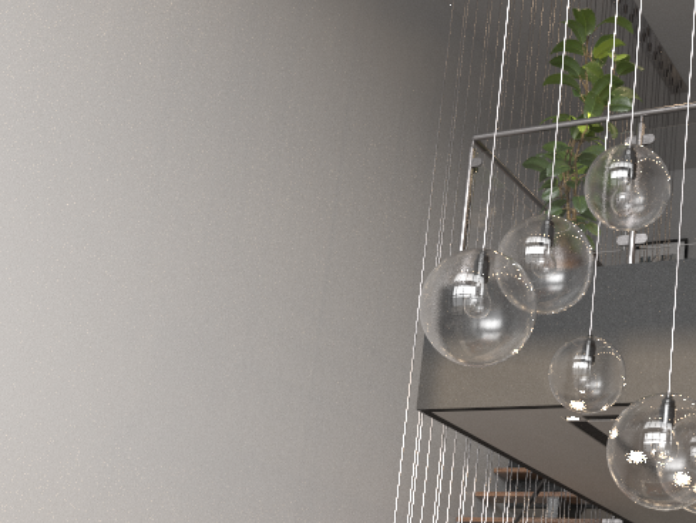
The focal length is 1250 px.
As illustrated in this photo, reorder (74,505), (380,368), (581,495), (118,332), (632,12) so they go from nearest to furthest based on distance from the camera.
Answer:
(74,505) < (118,332) < (581,495) < (380,368) < (632,12)

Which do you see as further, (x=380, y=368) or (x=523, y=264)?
(x=380, y=368)

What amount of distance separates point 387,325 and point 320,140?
119 cm

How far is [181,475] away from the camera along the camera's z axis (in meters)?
5.90

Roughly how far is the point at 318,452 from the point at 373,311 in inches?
40.4

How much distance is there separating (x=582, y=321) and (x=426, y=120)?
329cm

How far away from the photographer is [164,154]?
6.06 m

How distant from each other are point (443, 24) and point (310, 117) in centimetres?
181

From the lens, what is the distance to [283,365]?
6.67 m

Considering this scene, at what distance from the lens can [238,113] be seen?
6.57 meters

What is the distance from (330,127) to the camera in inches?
286

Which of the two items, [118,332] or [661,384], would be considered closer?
[661,384]

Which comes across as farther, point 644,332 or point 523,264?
point 644,332

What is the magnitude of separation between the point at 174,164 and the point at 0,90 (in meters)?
1.03

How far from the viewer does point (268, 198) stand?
671cm

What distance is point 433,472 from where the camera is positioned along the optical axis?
7.91 meters

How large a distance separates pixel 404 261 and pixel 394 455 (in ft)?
3.97

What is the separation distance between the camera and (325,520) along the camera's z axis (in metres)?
6.85

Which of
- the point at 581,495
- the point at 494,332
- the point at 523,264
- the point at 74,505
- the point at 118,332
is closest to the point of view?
the point at 494,332

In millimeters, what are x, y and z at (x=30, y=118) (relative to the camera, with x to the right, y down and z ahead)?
(-1279, -557, 5388)

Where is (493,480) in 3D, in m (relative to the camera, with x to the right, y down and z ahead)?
(1.01, 1.53, 8.61)

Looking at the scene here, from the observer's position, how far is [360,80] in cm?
759

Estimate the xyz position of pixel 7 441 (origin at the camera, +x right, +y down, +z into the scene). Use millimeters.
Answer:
(-1350, 721, 5071)
